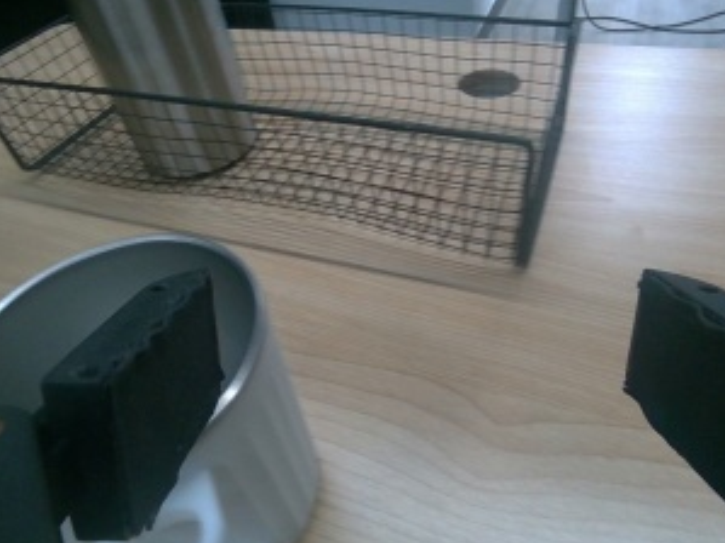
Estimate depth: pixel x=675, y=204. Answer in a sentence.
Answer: Pixel x=675, y=204 sits 29.6 cm from the camera.
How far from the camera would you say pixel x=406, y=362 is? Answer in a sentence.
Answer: The depth of pixel x=406, y=362 is 24.5 cm.
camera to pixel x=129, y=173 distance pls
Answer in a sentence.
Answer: Pixel x=129, y=173 appears at a camera distance of 38.9 cm.
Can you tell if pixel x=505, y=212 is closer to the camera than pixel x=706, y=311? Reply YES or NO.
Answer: NO
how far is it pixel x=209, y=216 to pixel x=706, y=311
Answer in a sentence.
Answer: The distance from pixel x=209, y=216 to pixel x=706, y=311 is 30.8 cm.
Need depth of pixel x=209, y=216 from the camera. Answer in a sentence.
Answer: In camera coordinates, pixel x=209, y=216 has a depth of 34.0 cm.
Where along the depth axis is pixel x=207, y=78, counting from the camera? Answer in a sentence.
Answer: The z-distance from the camera to pixel x=207, y=78 is 34.0 cm.
